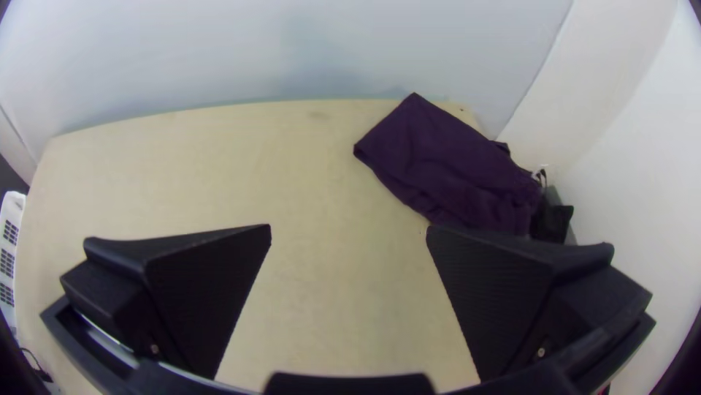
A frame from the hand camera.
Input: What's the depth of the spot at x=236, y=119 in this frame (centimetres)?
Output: ~40.4 cm
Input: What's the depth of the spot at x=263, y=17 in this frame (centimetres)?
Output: ~34.5 cm
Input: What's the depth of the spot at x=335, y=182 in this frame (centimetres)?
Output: ~35.1 cm
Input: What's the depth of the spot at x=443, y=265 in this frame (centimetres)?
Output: ~8.9 cm
